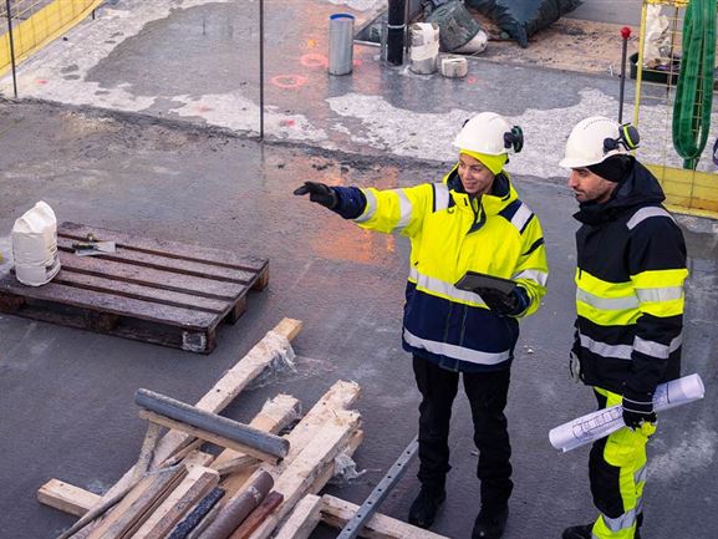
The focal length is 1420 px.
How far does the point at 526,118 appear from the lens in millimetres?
12924

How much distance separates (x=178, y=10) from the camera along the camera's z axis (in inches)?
616

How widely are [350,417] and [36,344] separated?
238 cm

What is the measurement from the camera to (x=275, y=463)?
7.59 metres

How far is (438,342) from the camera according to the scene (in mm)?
6781

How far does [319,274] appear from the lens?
33.4ft

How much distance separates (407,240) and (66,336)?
2.70 meters

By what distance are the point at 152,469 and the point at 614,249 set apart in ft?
9.28

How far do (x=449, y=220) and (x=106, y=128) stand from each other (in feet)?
21.6

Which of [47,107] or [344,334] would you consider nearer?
[344,334]

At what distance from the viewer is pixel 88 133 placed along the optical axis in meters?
12.4

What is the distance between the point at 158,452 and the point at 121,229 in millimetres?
3253

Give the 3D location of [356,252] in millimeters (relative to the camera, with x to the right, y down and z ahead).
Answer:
(-18, -129, 10528)

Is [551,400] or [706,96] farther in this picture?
[706,96]

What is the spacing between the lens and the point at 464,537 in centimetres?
742

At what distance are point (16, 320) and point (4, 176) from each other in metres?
2.46

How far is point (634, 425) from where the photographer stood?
252 inches

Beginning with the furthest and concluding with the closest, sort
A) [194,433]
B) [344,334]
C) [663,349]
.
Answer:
[344,334], [194,433], [663,349]

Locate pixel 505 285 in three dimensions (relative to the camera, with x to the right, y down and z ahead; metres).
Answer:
(0.66, 0.07, 6.43)

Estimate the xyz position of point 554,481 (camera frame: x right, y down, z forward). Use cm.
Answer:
(108, 117, 787)

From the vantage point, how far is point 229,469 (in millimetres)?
7561

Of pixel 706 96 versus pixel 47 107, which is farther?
pixel 47 107

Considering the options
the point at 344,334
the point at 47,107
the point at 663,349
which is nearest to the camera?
the point at 663,349
